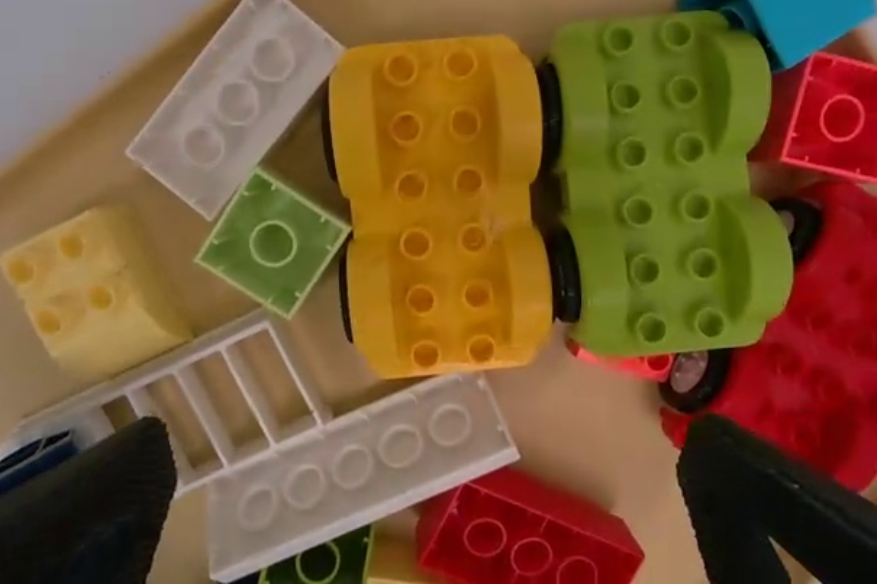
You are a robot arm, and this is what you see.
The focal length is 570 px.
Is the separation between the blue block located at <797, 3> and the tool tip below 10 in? yes
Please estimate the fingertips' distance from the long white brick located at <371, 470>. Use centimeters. 8.7 cm
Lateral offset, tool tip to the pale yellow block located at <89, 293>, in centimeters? 9.9 cm left
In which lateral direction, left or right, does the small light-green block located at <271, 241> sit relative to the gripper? left
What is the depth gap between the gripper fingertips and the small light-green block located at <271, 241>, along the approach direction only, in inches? 3.0 in
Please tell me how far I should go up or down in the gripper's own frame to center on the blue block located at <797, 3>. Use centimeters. 6.4 cm up
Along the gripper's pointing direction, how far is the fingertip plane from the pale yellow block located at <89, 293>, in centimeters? 7.1 cm
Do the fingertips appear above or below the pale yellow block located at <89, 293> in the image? below
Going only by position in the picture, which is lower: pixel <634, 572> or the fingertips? pixel <634, 572>
